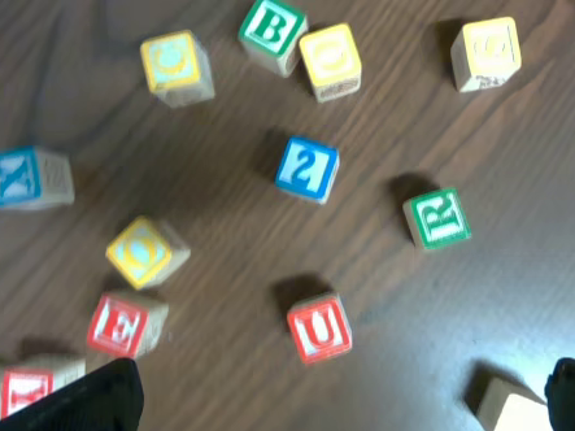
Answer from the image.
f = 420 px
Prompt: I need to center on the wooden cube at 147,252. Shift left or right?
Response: left

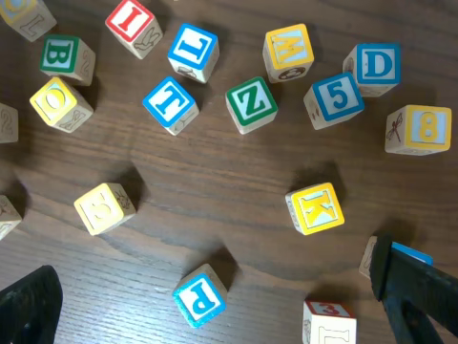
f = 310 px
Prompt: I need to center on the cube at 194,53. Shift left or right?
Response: left

